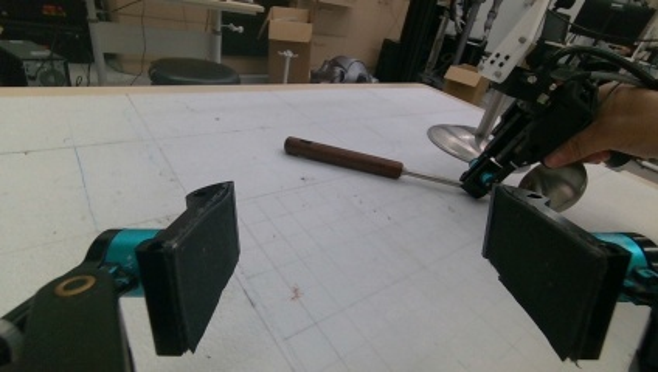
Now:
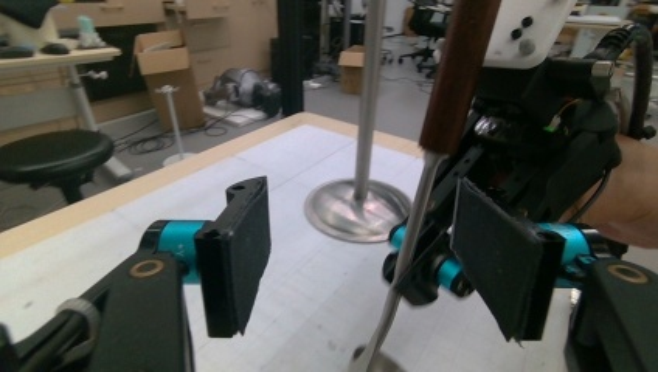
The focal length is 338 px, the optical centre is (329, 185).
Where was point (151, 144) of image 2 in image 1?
hidden
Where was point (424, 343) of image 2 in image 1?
hidden
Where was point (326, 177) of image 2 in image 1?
[446, 122]
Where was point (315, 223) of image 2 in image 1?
[437, 143]
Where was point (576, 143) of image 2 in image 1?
moved
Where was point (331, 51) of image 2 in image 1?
[437, 66]
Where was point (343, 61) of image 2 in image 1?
[451, 75]
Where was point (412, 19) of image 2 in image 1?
[532, 52]
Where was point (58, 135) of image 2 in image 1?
[200, 62]
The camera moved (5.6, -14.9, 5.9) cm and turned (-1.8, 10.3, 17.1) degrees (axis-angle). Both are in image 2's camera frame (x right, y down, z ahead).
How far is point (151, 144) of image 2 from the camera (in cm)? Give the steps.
Match in image 1: hidden, so can't triangulate
Depth by eye ≈ 206.5 cm
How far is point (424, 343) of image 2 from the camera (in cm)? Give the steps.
Match in image 1: hidden, so can't triangulate
Depth by eye ≈ 28.7 cm
